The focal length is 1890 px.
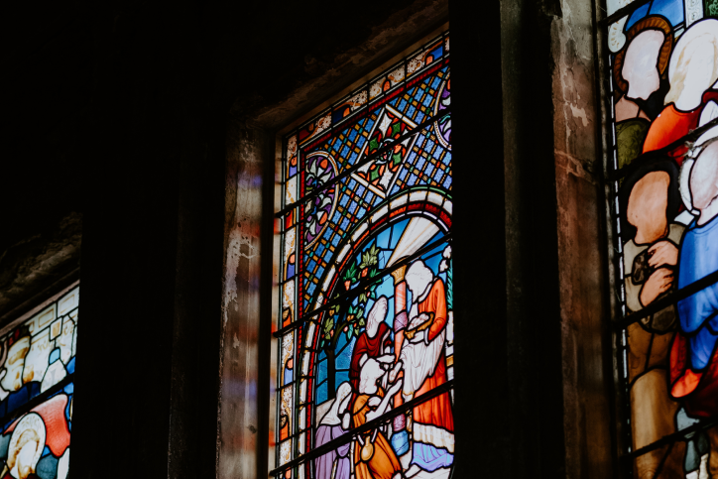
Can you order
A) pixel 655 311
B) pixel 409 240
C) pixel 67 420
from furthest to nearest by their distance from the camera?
1. pixel 67 420
2. pixel 409 240
3. pixel 655 311

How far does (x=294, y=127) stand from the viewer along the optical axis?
10101mm

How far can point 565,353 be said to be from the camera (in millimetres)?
6699

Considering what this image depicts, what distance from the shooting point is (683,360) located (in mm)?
6593

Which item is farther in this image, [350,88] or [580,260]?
[350,88]

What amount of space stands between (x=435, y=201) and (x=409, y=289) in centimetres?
41

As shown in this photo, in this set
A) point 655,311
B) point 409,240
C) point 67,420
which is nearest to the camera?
point 655,311

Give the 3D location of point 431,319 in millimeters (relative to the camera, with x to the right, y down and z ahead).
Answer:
(315, 347, 8144)

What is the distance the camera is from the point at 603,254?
282 inches

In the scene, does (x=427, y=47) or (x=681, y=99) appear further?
(x=427, y=47)

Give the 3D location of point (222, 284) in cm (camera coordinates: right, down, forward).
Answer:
(-67, 22, 930)

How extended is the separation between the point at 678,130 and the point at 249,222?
3.17 metres

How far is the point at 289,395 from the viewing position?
8961 mm

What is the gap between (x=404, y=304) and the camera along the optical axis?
8.40 meters

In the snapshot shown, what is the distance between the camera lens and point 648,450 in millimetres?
6521

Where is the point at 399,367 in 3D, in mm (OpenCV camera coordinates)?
(176, 560, 8249)

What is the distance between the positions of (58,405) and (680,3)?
5.20m

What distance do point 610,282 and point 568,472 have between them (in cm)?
99

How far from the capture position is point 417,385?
26.4 feet

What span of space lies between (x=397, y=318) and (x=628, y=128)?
1.55 metres

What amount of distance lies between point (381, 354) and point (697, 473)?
8.00 feet

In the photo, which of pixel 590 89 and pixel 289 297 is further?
pixel 289 297

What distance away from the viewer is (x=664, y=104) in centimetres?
726
